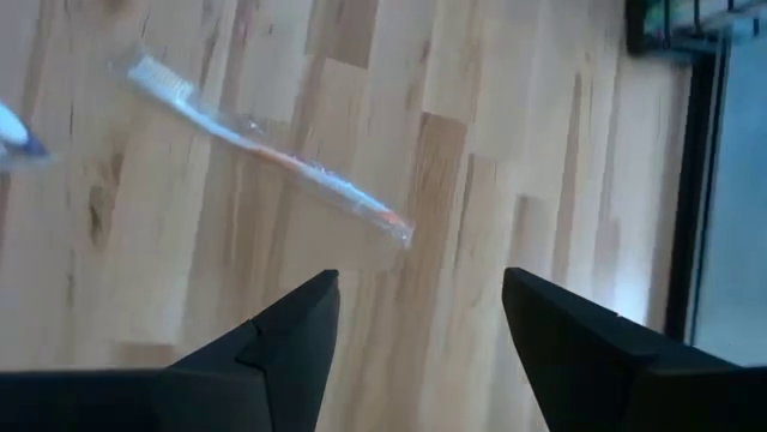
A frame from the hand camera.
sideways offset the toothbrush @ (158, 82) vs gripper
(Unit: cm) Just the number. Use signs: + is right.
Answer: -14.6
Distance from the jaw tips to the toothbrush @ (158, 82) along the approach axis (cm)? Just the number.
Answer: 14.0
